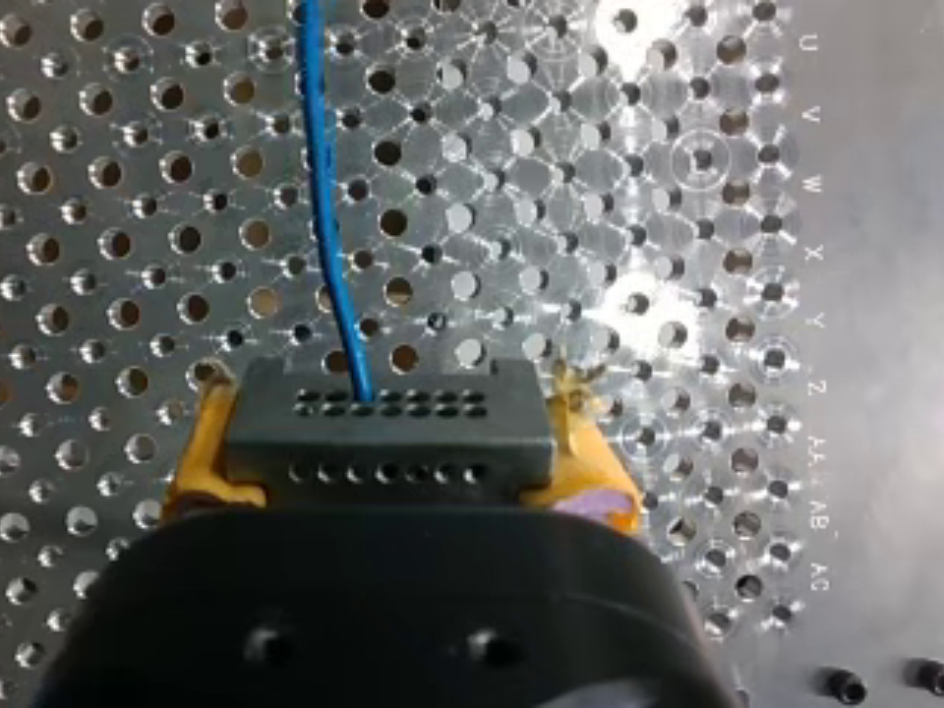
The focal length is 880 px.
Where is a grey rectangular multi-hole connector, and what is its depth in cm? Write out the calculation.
Location: (446, 443)
Edges: (228, 432), (550, 432)
Apparent size = 550 - 228 = 322 px
Actual size: about 4.1 cm
Distance from the camera = focal length * actual size / apparent size = 880 * 4.1 / 322 = 11.2 cm
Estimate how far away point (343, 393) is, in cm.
12.0
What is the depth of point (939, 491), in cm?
27.3
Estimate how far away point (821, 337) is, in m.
0.27
